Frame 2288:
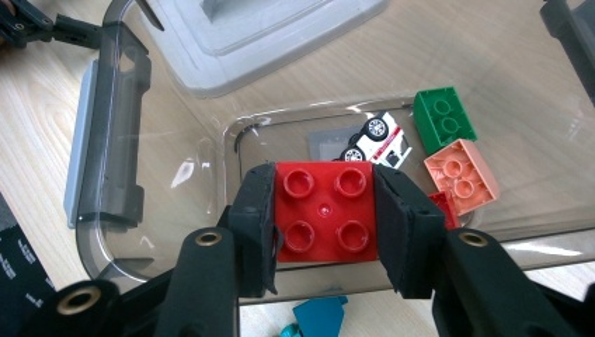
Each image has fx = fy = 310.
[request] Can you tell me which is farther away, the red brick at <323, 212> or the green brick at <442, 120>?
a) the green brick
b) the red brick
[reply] a
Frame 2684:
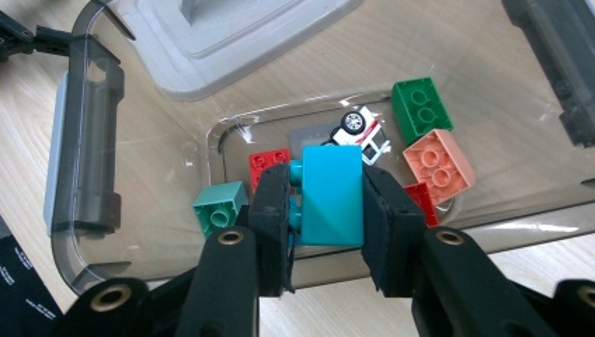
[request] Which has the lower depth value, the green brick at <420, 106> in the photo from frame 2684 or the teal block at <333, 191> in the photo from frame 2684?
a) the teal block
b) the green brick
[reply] a
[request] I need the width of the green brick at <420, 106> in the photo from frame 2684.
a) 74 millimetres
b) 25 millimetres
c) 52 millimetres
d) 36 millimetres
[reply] d
